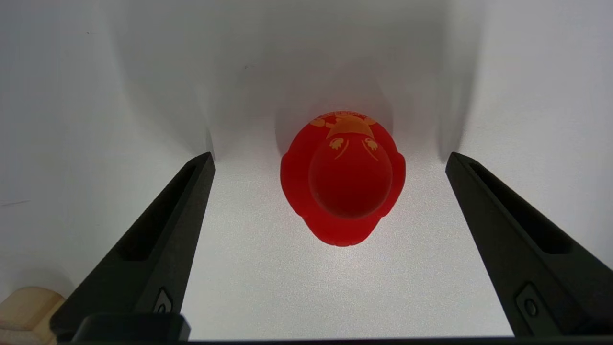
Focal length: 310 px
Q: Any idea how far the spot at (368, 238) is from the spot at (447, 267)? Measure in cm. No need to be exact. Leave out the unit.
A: 5
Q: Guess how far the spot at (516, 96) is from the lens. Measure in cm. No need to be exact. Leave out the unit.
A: 12
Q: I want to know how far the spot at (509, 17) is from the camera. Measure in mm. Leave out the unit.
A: 111
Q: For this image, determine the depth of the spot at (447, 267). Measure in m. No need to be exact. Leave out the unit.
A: 0.16
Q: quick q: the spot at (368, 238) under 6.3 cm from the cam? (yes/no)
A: no
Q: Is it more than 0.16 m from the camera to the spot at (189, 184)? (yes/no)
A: no
